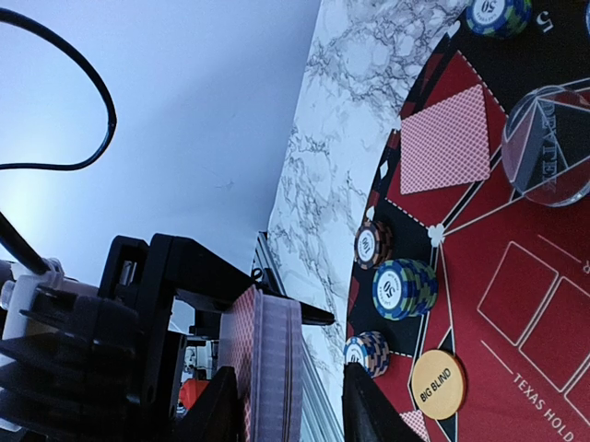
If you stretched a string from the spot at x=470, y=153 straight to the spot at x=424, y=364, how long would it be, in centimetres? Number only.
14.3
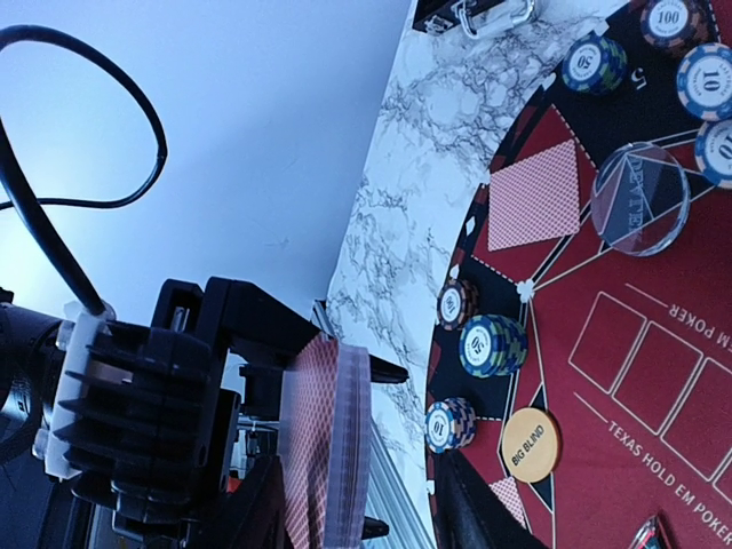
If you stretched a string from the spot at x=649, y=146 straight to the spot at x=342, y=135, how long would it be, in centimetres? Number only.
50.5
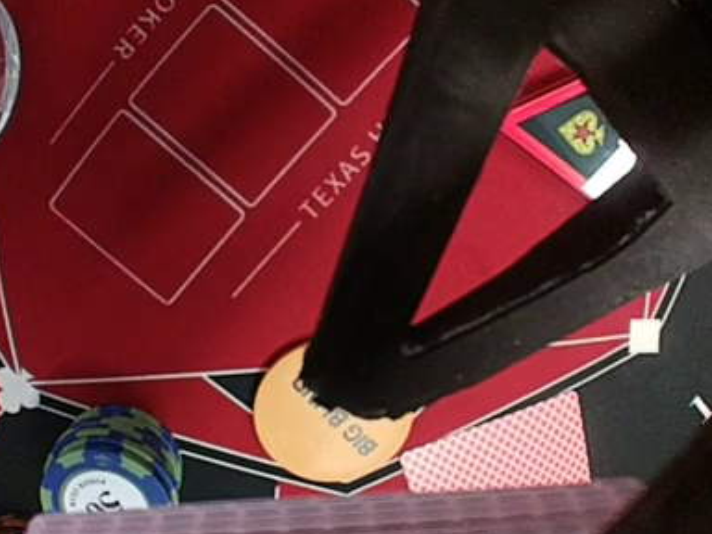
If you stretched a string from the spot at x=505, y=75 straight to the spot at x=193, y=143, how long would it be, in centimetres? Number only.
11.3
